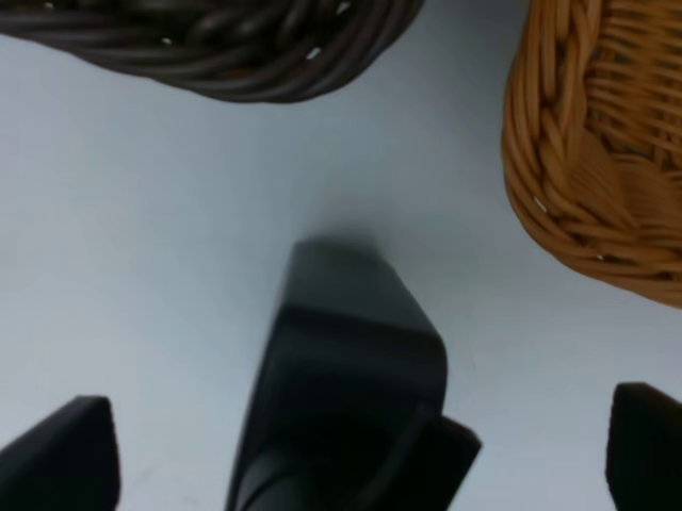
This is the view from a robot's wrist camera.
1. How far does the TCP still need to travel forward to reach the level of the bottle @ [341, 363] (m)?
0.005 meters.
